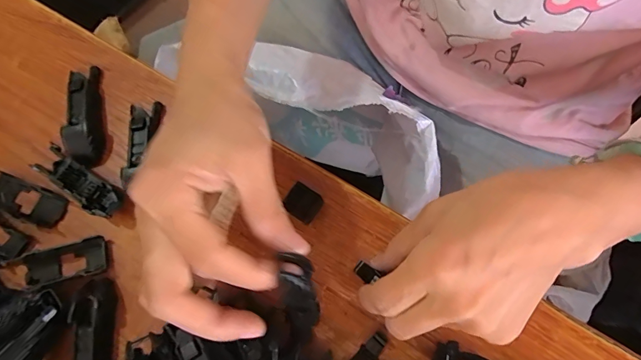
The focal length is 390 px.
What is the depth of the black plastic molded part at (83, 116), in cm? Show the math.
Opposite edges: (78, 71), (86, 167)
True size ≈ 6.6 cm
Apparent size = √((86 - 78)² + (167 - 71)²) = 96 px
Distance = focal length × true size / apparent size = 390 × 6.6 / 96 = 26.8 cm
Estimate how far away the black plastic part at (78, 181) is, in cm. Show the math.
Opposite edges: (36, 163), (113, 216)
True size ≈ 6.1 cm
Apparent size = √((113 - 36)² + (216 - 163)²) = 93 px
Distance = focal length × true size / apparent size = 390 × 6.1 / 93 = 25.6 cm
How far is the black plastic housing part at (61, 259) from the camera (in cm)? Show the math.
Opposite edges: (2, 278), (110, 252)
True size ≈ 7.0 cm
Apparent size = √((110 - 2)² + (278 - 252)²) = 111 px
Distance = focal length × true size / apparent size = 390 × 7.0 / 111 = 24.6 cm
